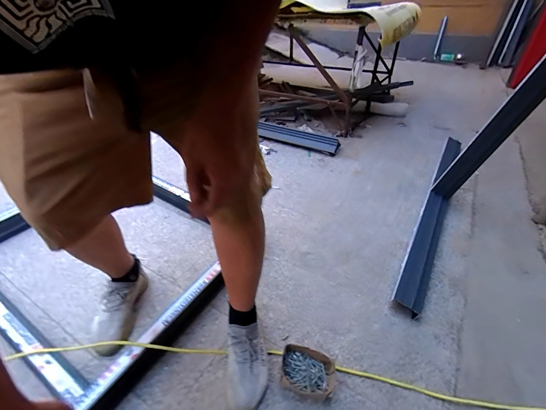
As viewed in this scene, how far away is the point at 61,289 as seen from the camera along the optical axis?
1001mm

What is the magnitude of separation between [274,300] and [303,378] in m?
0.262

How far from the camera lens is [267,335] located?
852 mm

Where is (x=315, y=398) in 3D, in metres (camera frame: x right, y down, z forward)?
(0.110, 0.494, 0.726)

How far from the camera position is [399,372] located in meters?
0.774

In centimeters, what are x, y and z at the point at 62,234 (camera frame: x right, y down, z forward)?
(-41.9, 5.8, 56.4)

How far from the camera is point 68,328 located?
879mm

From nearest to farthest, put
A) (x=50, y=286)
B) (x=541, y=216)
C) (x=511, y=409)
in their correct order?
(x=511, y=409) → (x=50, y=286) → (x=541, y=216)

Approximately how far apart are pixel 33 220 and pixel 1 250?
90.8 cm

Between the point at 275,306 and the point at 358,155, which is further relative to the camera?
the point at 358,155

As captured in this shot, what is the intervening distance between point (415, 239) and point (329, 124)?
123.2cm

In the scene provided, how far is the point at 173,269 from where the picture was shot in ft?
3.500

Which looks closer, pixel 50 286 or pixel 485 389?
pixel 485 389

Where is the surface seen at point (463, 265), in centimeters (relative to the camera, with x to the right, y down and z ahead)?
(70.7, 22.5, 105.4)

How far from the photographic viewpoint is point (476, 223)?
1.261 meters

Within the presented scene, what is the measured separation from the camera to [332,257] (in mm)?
1109

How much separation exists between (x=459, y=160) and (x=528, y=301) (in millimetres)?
696

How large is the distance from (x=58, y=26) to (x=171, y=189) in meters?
1.113

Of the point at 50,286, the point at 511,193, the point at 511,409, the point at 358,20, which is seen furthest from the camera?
the point at 358,20

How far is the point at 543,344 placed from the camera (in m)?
0.786

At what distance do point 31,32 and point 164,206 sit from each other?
3.933ft

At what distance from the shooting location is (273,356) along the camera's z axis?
0.802 meters

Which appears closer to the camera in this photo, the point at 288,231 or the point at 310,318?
the point at 310,318
